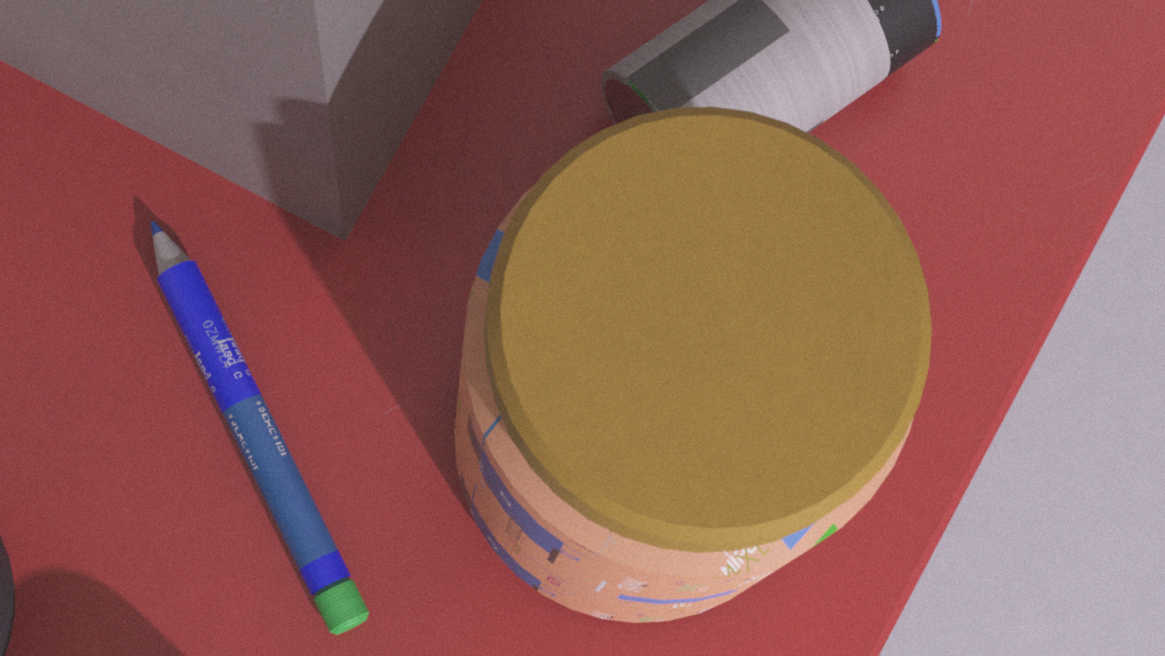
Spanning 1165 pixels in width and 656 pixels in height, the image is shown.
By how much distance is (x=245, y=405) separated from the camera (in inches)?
15.77

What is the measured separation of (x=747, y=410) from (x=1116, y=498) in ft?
2.676

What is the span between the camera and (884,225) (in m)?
0.310

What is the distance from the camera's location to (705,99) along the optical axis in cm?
39.6

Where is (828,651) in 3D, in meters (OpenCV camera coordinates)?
(0.048, 0.063, 0.407)

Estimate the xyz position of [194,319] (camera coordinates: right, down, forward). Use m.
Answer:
(-0.075, -0.002, 0.404)

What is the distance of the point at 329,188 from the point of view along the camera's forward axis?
1.263 ft

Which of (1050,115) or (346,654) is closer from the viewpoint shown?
(346,654)

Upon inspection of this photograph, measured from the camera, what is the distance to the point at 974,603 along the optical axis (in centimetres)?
105.7

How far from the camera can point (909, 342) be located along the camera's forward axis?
1.006 ft

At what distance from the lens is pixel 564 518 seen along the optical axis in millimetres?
316

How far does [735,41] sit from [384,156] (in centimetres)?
7.3

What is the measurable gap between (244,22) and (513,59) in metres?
0.118

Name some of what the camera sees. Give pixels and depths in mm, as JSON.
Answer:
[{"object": "pen", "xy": [258, 437], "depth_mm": 399}, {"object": "jar", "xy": [686, 362], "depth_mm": 303}]

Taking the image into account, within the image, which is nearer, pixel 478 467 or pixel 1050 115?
pixel 478 467

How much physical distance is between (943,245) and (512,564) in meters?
0.113

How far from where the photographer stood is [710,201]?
0.309 meters

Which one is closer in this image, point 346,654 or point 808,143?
point 808,143
